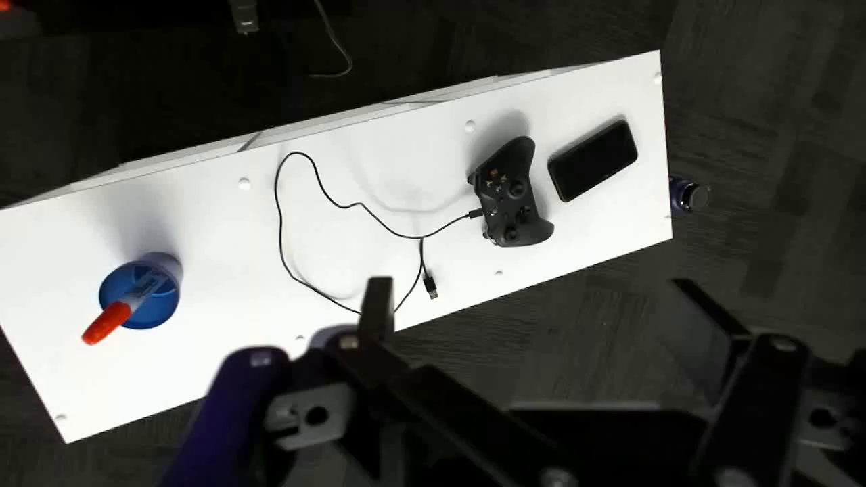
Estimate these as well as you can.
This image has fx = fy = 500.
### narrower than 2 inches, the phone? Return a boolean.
false

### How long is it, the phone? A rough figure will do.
5 inches

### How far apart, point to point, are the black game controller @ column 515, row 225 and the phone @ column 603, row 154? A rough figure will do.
7 inches

